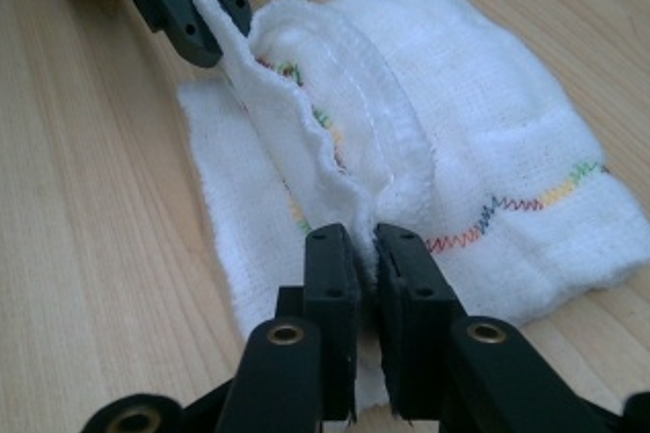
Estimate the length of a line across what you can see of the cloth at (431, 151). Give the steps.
Actual span ≈ 13.6 cm
Endpoints: (198, 162), (598, 144)
Apparent span = sqrt((598 - 198)^2 + (162 - 144)^2) = 400 px
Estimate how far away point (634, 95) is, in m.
0.193
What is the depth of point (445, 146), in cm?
13.8
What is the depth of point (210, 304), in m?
0.143
